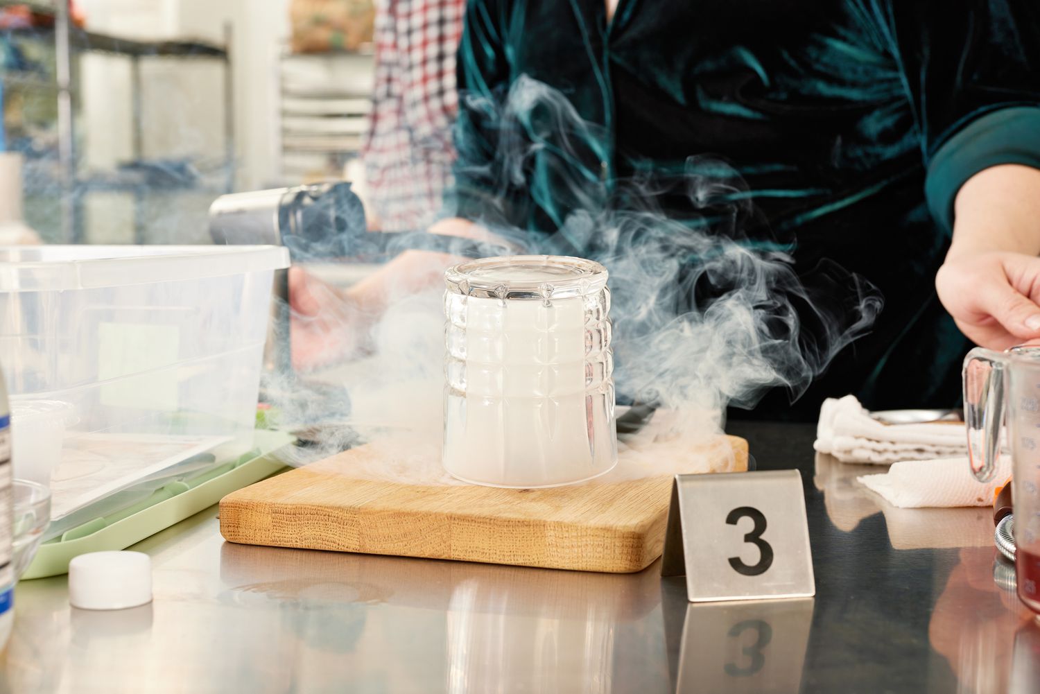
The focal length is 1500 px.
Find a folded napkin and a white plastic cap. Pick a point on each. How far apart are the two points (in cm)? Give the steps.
Folded napkin: pixel (881, 437), depth ≈ 85.5 cm
White plastic cap: pixel (110, 581), depth ≈ 65.1 cm
Offset in the image plane ≈ 38.7 cm
Depth offset = 85.5 − 65.1 = 20.4 cm
Total distance = √(offset in the image plane² + depth offset²) = √(38.7² + 20.4²) = 43.7 cm
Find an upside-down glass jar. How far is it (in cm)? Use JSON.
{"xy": [528, 373], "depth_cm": 72.6}
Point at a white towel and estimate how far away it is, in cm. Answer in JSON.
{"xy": [936, 483], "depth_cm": 77.2}
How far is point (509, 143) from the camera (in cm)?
130.6
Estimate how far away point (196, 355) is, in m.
0.768
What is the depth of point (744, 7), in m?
1.204
